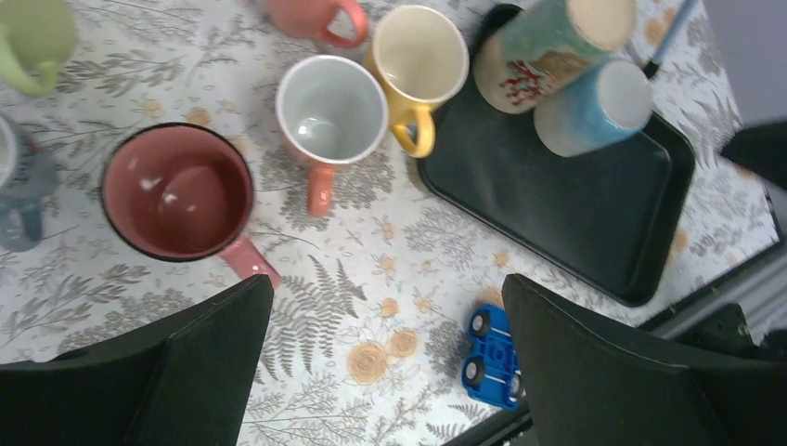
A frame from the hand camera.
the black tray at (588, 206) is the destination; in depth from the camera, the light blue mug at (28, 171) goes farther
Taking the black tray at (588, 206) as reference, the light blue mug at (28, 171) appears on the left side in the photo.
